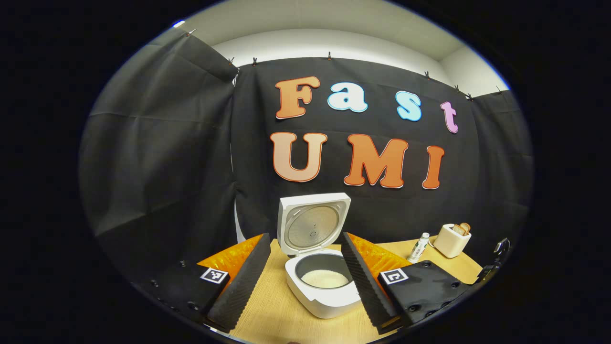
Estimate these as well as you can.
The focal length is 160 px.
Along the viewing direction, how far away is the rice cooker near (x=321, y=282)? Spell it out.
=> forty centimetres
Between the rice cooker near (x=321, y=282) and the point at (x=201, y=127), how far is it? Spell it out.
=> ninety-five centimetres
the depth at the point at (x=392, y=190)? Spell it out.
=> seventy-seven centimetres
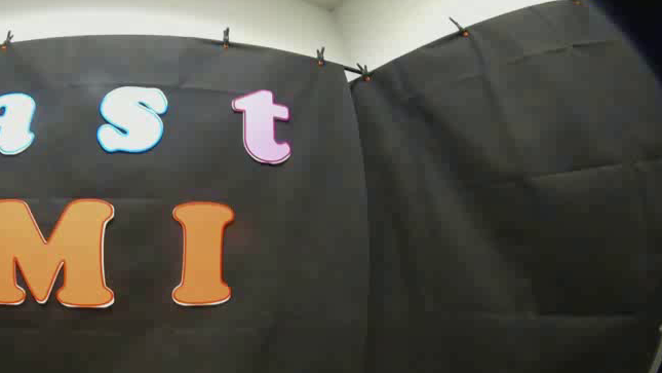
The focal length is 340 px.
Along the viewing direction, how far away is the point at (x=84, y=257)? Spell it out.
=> sixty centimetres
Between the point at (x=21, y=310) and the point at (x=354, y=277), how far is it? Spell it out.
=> ninety-nine centimetres
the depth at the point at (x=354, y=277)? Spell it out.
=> one hundred three centimetres
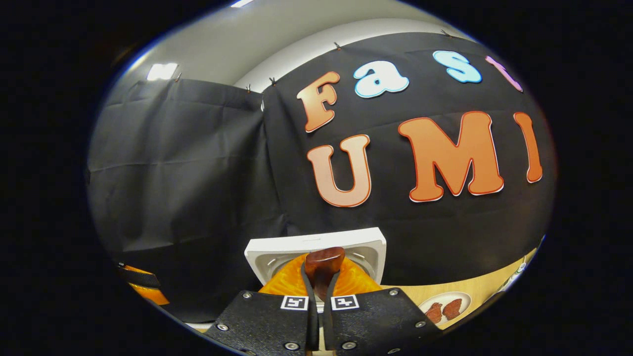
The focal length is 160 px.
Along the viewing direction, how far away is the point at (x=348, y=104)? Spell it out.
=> fifty-nine centimetres
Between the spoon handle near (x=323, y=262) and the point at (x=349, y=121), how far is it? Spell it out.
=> sixty-two centimetres
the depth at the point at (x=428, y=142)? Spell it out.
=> forty-two centimetres
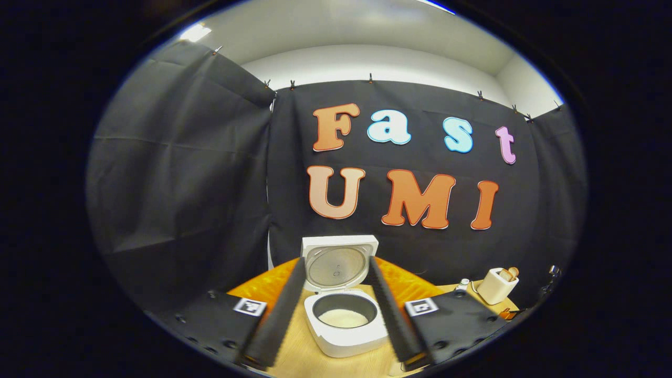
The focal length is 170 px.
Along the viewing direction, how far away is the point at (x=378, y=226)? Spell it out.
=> eighty-two centimetres
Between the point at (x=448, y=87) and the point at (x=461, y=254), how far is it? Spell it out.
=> one hundred nineteen centimetres
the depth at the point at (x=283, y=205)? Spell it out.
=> ninety-eight centimetres
